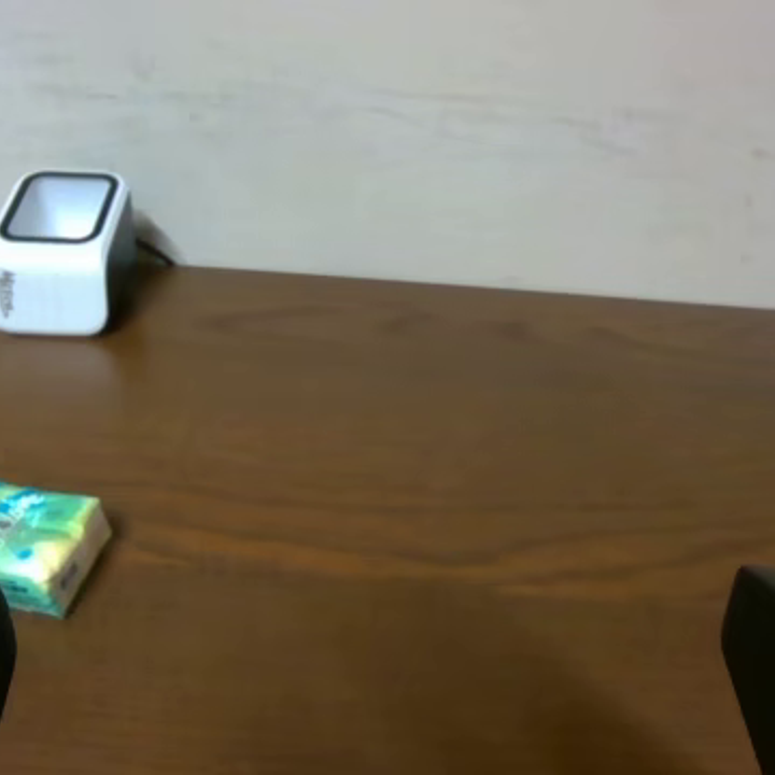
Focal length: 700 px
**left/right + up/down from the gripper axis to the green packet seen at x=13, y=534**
In gripper coordinates, pointing the fingers straight at the green packet seen at x=13, y=534 calls for a shift of 142mm left and 104mm down.

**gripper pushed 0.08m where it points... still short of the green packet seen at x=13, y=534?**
yes

